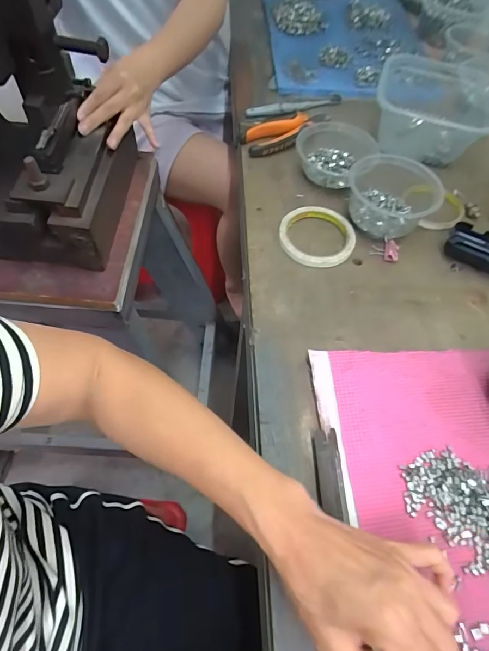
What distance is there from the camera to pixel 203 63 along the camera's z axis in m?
0.779

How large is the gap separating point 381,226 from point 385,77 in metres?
0.281

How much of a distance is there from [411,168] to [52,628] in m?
0.656

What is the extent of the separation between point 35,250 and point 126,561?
401 millimetres

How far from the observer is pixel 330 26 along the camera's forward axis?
2.617 feet

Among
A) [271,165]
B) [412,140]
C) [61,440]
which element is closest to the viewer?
[271,165]

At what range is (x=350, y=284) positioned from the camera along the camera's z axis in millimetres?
480

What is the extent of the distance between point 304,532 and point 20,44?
0.491 meters

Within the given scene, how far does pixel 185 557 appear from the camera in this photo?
0.506m

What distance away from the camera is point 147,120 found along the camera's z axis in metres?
0.522

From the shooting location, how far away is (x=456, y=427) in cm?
38.1

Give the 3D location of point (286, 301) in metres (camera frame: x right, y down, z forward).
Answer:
(0.049, -0.028, 0.461)

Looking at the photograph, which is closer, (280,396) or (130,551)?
(280,396)

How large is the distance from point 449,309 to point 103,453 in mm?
767

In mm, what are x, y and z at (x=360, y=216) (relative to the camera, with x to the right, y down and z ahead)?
(150, -141, 512)

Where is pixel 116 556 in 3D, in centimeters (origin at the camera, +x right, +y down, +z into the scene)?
(-15.7, 28.4, 47.4)

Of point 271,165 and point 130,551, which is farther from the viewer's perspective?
point 271,165

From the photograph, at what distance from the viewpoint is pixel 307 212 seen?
528 mm

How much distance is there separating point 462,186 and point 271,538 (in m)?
0.572

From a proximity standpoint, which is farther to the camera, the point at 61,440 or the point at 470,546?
the point at 61,440

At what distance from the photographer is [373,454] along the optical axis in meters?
0.362

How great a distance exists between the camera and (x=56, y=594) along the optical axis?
13.62 inches

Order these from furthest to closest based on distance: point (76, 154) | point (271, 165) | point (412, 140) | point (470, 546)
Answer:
1. point (412, 140)
2. point (271, 165)
3. point (76, 154)
4. point (470, 546)
